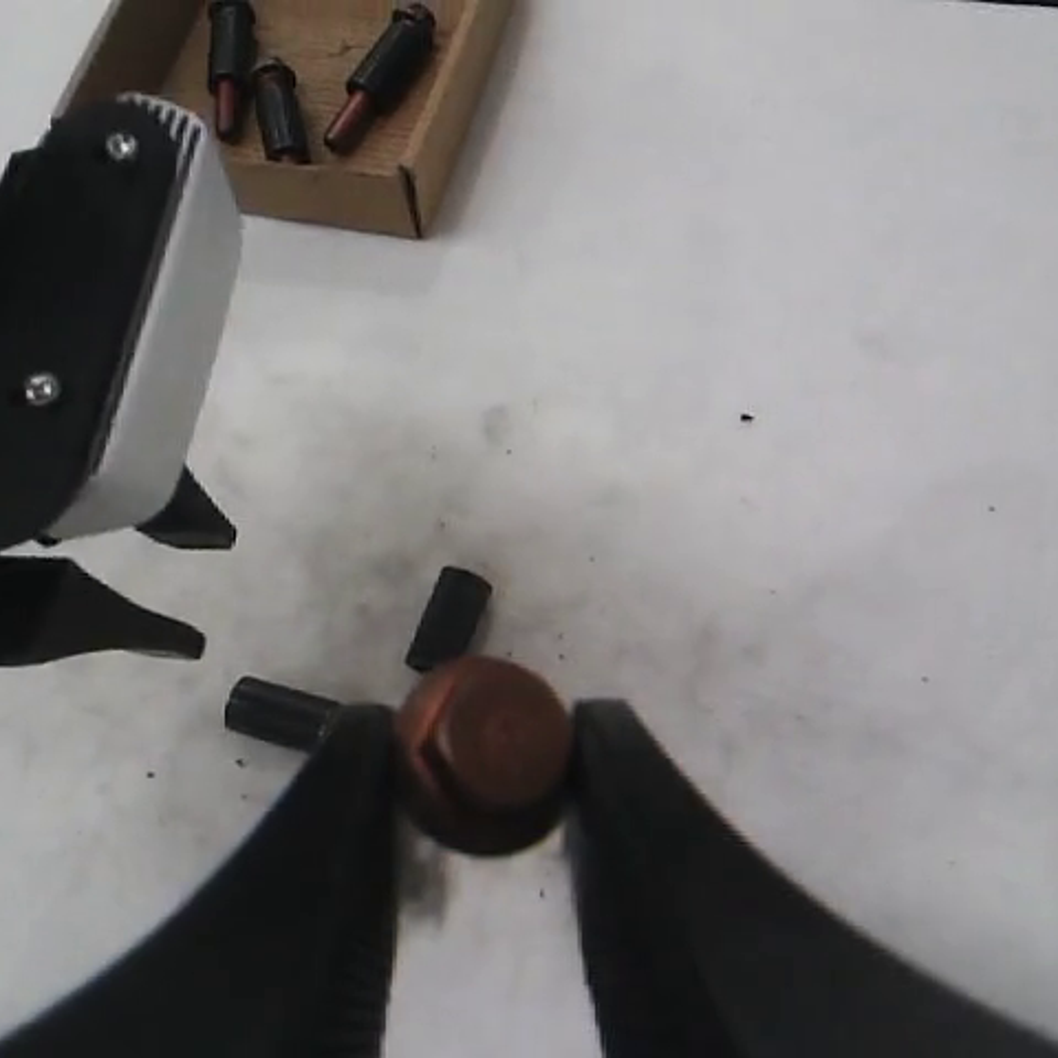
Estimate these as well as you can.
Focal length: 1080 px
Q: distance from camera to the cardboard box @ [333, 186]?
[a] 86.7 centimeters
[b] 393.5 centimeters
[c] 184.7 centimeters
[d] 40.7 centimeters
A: [d]
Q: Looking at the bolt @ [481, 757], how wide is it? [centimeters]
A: 1.7 centimeters
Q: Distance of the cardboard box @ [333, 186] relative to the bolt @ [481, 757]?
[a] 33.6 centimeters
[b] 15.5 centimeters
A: [a]
